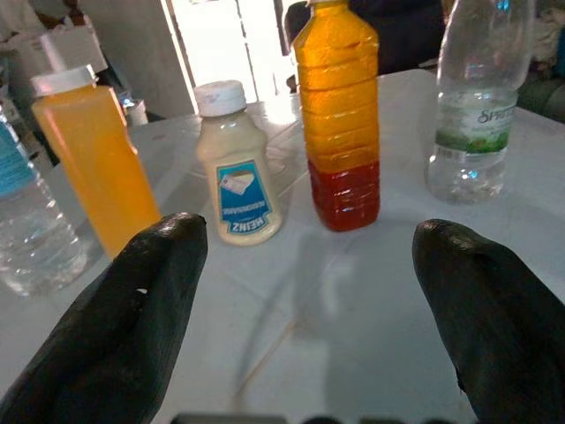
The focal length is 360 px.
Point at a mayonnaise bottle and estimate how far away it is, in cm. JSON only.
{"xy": [232, 145], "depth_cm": 27.7}
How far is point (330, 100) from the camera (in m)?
0.26
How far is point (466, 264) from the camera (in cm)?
7.4
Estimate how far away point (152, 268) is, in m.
0.07
